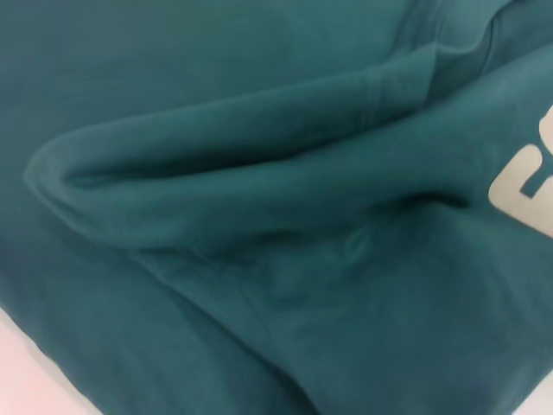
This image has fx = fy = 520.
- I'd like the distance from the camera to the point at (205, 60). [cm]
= 31.5
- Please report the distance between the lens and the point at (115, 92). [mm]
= 309
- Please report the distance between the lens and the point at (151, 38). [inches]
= 12.8
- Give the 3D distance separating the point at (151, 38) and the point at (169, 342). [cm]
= 18.8
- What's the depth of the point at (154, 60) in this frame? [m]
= 0.317
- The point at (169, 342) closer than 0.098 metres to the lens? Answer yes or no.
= No
